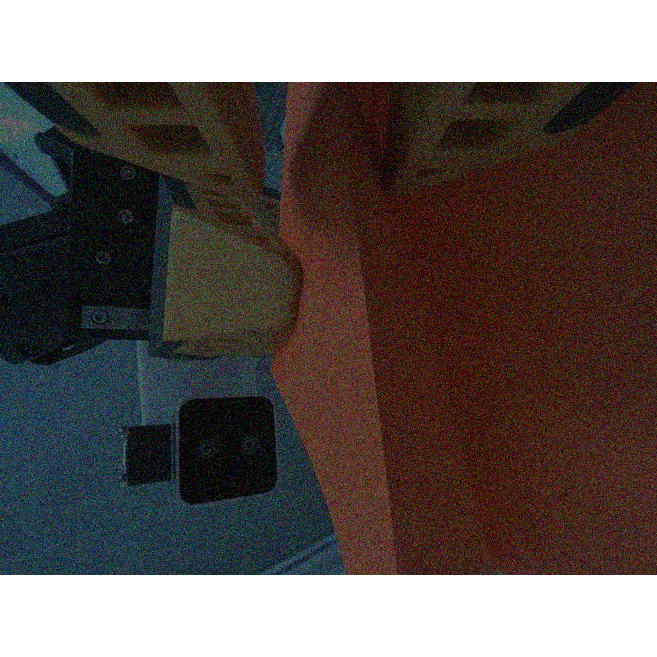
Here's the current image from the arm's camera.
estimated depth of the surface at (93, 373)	63.3cm
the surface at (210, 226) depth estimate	9.5cm
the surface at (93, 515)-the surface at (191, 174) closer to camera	The surface at (191, 174)
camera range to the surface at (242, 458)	17.0cm
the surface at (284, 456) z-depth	72.5cm
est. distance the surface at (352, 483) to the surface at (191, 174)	6.6cm
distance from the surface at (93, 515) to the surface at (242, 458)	60.3cm
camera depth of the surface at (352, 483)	7.7cm
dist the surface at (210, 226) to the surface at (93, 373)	64.9cm
